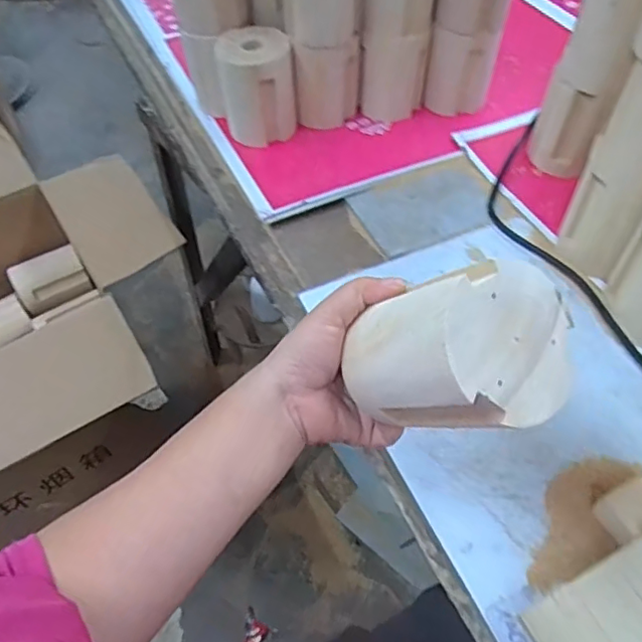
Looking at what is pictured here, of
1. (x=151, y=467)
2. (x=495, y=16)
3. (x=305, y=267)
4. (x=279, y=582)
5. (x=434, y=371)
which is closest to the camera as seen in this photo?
(x=434, y=371)

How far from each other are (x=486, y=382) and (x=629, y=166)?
29.9cm

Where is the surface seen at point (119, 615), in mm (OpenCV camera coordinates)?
(-97, 141, 280)

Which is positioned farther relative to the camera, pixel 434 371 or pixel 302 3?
pixel 302 3

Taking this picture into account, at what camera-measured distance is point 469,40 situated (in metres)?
0.643

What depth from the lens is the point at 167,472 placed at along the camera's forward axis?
30.9cm

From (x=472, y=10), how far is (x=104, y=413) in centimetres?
60.0

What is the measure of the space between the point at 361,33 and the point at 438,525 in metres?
0.510

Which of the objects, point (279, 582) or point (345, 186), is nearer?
point (345, 186)

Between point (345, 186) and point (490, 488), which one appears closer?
point (490, 488)

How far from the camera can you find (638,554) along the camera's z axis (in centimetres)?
36.9

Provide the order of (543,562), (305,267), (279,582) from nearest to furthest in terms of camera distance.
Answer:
(543,562), (305,267), (279,582)

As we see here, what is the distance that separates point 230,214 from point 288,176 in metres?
0.079

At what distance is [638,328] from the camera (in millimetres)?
494

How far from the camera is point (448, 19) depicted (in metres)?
0.634

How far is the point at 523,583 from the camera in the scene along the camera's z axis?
0.391m

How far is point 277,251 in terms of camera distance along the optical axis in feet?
1.973

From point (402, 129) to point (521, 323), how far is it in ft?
1.564

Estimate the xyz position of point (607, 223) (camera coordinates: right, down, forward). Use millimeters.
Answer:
(247, -84, 504)

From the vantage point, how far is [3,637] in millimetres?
209

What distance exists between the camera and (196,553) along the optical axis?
30.2cm

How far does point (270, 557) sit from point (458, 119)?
0.800 meters

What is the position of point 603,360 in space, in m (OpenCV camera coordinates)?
(0.240, 0.034, 0.498)
